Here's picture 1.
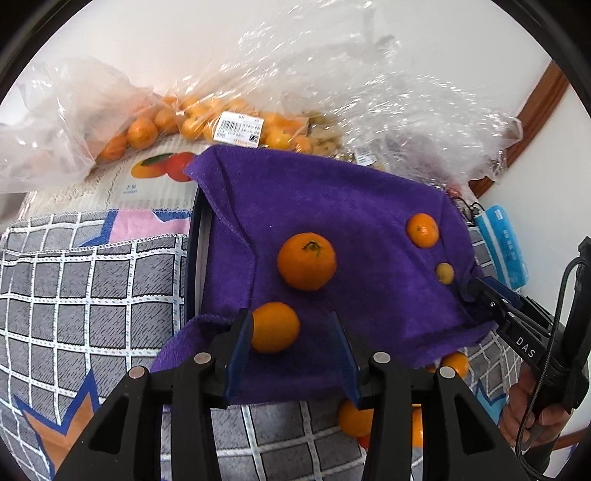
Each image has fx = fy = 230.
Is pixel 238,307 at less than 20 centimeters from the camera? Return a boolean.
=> true
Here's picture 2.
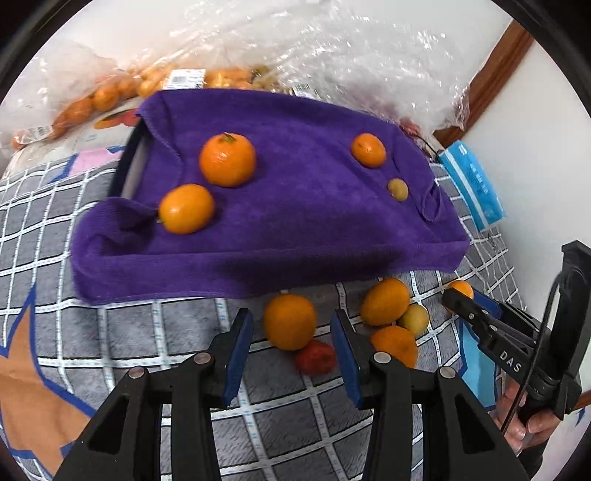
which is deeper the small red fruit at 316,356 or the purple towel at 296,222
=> the purple towel
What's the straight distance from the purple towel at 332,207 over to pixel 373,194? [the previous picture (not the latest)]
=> 6.3 centimeters
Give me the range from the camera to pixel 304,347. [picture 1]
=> 15.8 centimeters
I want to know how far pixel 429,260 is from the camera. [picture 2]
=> 18.3 centimeters
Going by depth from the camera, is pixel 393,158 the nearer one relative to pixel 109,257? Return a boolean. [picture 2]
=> false
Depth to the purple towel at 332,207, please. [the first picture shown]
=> 23.3 centimeters
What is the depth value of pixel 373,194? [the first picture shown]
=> 25.2 centimeters
